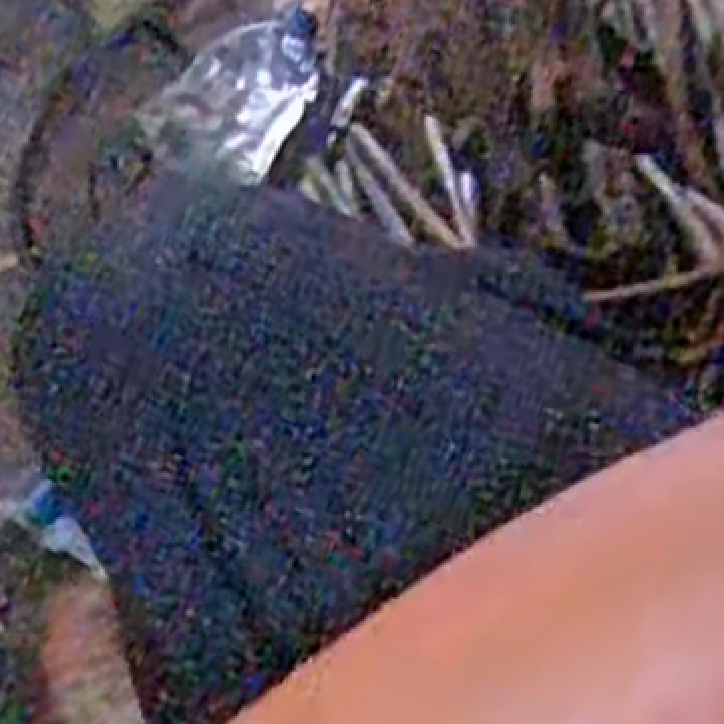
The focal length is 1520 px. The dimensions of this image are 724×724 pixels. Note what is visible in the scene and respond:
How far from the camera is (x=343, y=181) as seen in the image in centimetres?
101.3

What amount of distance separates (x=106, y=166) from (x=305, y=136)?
0.141 metres

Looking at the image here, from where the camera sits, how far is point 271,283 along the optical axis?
39.47 inches

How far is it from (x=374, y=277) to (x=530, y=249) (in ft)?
0.412

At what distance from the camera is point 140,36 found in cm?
109.2

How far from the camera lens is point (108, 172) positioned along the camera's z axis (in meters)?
1.036

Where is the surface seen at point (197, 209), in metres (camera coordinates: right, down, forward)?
(-0.111, -0.103, 1.020)

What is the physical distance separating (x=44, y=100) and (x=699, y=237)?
0.456 m

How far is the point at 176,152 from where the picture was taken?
40.47 inches

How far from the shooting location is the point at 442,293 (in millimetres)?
939

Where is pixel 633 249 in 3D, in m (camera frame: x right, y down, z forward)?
(0.151, -0.064, 0.870)

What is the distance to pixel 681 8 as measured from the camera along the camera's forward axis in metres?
1.145

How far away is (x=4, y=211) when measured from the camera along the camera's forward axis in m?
1.041

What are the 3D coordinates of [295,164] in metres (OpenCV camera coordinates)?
(-0.045, -0.134, 1.023)

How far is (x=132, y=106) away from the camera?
1034 mm
